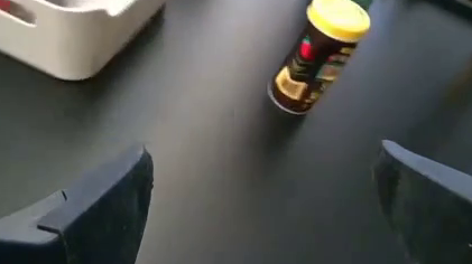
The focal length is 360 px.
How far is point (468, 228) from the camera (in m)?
0.069
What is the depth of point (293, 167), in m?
0.314
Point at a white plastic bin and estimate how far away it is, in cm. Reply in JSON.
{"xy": [66, 43], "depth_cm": 27.1}
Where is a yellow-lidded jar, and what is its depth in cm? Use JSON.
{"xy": [339, 20], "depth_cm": 28.4}
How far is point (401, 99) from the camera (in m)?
0.421
